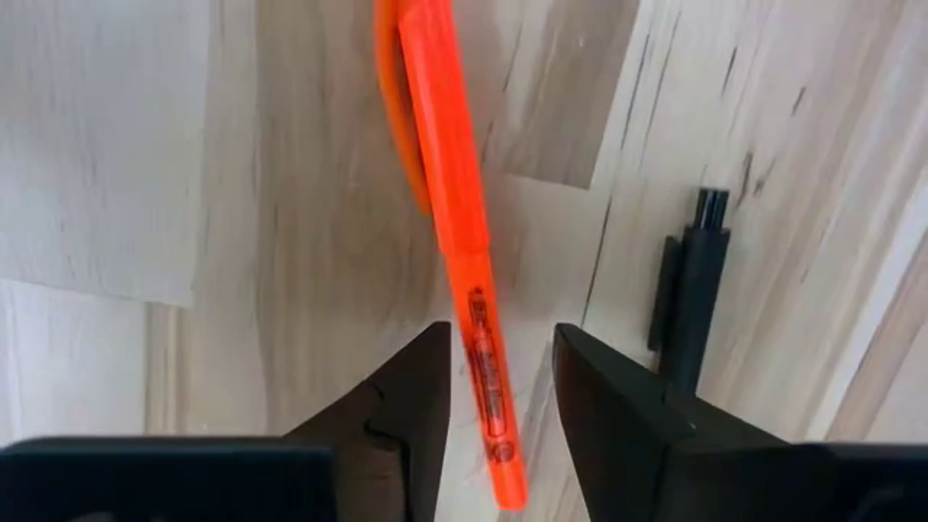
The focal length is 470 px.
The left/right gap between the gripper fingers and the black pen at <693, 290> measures 4.4 cm to the right.
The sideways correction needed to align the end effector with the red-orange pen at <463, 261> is 1.1 cm to the left.
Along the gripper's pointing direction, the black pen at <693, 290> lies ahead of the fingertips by 0.7 cm.
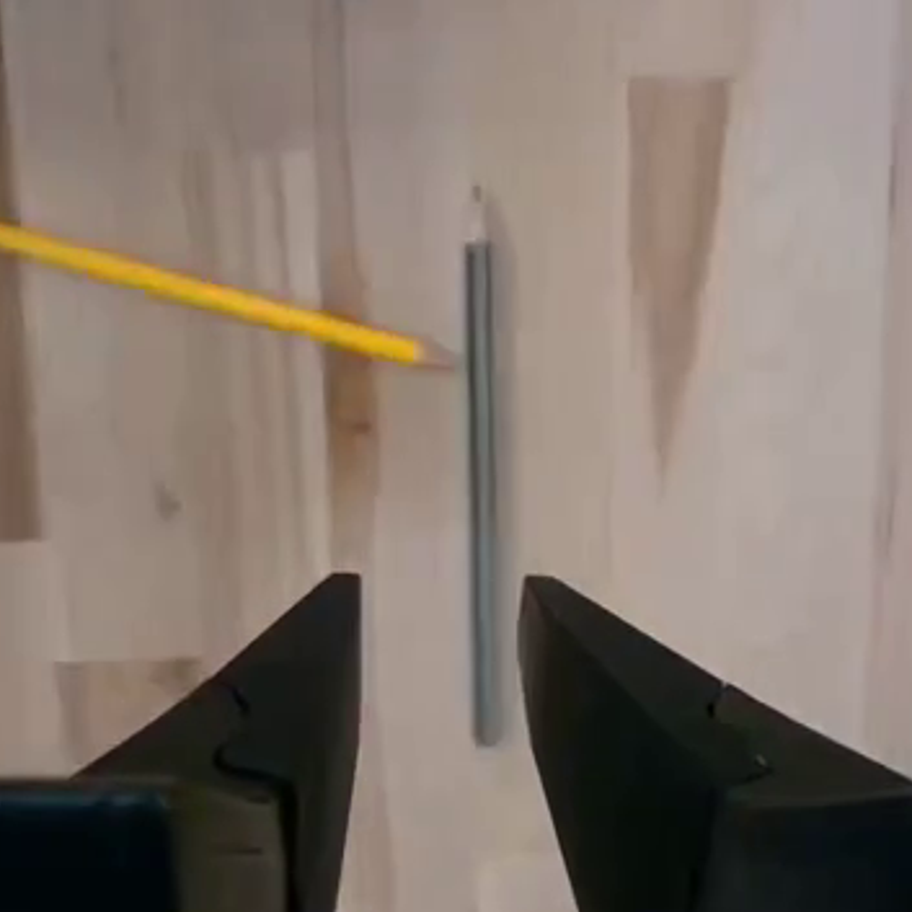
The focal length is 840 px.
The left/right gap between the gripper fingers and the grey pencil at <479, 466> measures 2.2 cm to the right.
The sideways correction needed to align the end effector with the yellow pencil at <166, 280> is 7.3 cm to the left.
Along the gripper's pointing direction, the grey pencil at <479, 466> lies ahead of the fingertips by 15.4 cm.
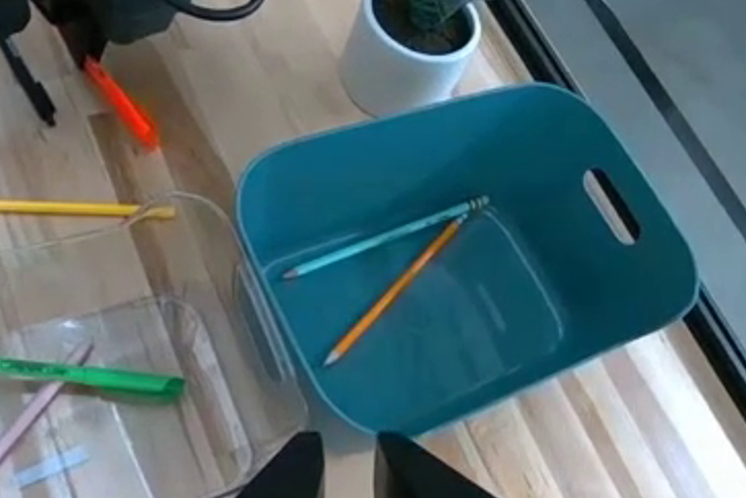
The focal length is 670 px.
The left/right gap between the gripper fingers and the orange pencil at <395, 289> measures 6.5 cm to the right.
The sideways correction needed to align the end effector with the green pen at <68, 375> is 15.6 cm to the left.
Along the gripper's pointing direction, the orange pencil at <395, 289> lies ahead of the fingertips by 39.1 cm.
